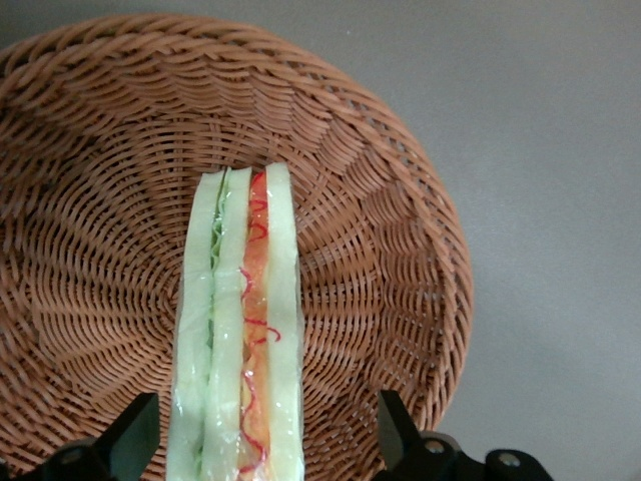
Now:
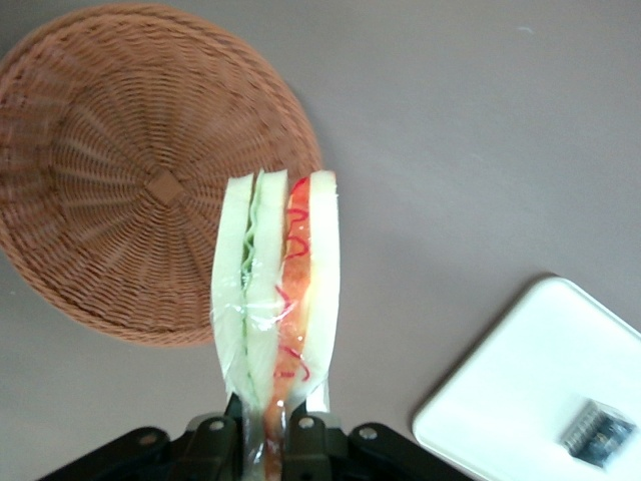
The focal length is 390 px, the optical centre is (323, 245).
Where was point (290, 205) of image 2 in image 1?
moved
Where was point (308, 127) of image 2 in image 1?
[467, 256]
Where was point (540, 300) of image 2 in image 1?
out of view
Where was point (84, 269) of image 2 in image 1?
[53, 408]
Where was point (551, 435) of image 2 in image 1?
out of view
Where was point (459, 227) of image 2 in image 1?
[608, 383]
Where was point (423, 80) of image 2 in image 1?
[605, 182]
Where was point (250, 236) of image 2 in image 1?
moved
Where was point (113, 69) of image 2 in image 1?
[147, 115]
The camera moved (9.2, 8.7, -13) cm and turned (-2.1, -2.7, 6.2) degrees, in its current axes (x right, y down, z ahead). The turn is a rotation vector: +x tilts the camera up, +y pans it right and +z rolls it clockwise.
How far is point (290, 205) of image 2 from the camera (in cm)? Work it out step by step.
In image 1: it moved, so can't triangulate
Depth by eye ~ 14.2 cm
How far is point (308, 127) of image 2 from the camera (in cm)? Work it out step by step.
In image 1: (467, 256)
Lens distortion: small
Corrected for the turn = (467, 256) rotated by (2.1, 2.7, -6.2) degrees = (488, 225)
Disparity in x = 488 - 308 = 180 px
Pixels from centre = 488 - 323 = 165 px
Depth = (focal length * move right - pixels from centre * move ahead) / disparity = (390 * 9.2 - 165 * (-13)) / 180 = (3588 - (-2145)) / 180 = 5733 / 180 = 31.9 cm
